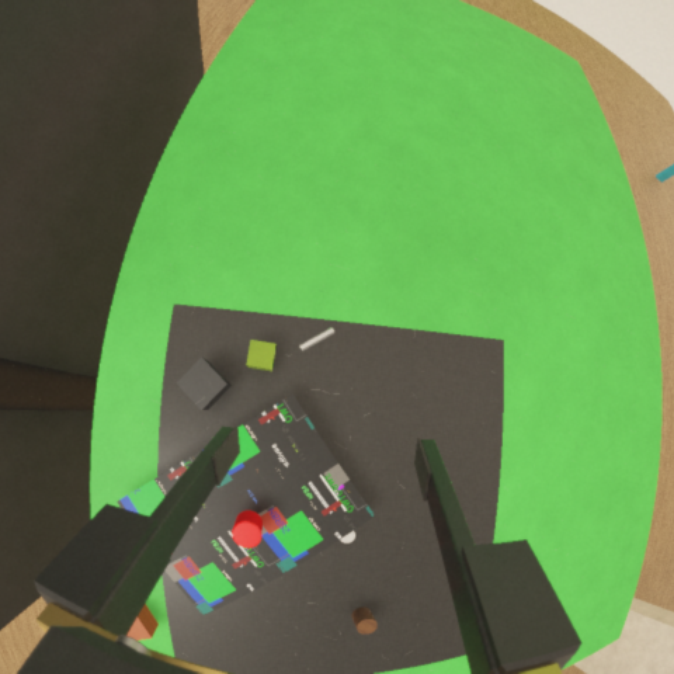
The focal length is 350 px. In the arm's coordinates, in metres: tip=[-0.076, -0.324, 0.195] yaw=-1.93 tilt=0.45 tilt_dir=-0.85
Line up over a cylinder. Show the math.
Cylinder: at (247, 530)
Going straight down, the gripper lands at: (292, 416)
Gap right in the image ~ -0.043 m
Gap up in the image ~ -0.116 m
Image right, in the arm's axes = (cos(yaw), sin(yaw)) = (cos(-1.93), sin(-1.93)) = (-0.352, -0.936)
Image up, in the arm's axes = (-sin(yaw), cos(yaw)) = (0.936, -0.352)
Move = gap right * image right + gap up * image up = -0.043 * (-0.352, -0.936) + (-0.116) * (0.936, -0.352) = (-0.093, 0.081) m
Target = tip + move = (-0.076, -0.324) + (-0.093, 0.081) = (-0.169, -0.243) m
Distance to move = sqrt((-0.093)**2 + 0.081**2) = 0.123 m
Lined up before moving (within 0.02 m)? 0.123 >= 0.02, so no
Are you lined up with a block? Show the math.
Block: at (204, 384)
Going straight down, the gripper lands at: (292, 416)
Gap right in the image ~ -0.097 m
Gap up in the image ~ 0.025 m
Image right, in the arm's axes = (cos(yaw), sin(yaw)) = (cos(-1.93), sin(-1.93)) = (-0.352, -0.936)
Image up, in the arm's axes = (-sin(yaw), cos(yaw)) = (0.936, -0.352)
Move = gap right * image right + gap up * image up = -0.097 * (-0.352, -0.936) + 0.025 * (0.936, -0.352) = (0.058, 0.082) m
Target = tip + move = (-0.076, -0.324) + (0.058, 0.082) = (-0.018, -0.242) m
Distance to move = sqrt(0.058**2 + 0.082**2) = 0.100 m
Lined up (within 0.02 m)? 0.100 >= 0.02, so no
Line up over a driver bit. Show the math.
Driver bit: at (316, 339)
Going straight down, the gripper lands at: (292, 416)
Gap right in the image ~ 0.022 m
Gap up in the image ~ 0.090 m
Image right, in the arm's axes = (cos(yaw), sin(yaw)) = (cos(-1.93), sin(-1.93)) = (-0.352, -0.936)
Image up, in the arm's axes = (-sin(yaw), cos(yaw)) = (0.936, -0.352)
Move = gap right * image right + gap up * image up = 0.022 * (-0.352, -0.936) + 0.090 * (0.936, -0.352) = (0.076, -0.052) m
Target = tip + move = (-0.076, -0.324) + (0.076, -0.052) = (0.000, -0.376) m
Distance to move = sqrt(0.076**2 + (-0.052)**2) = 0.092 m
Lined up before moving (within 0.02 m)? 0.092 >= 0.02, so no
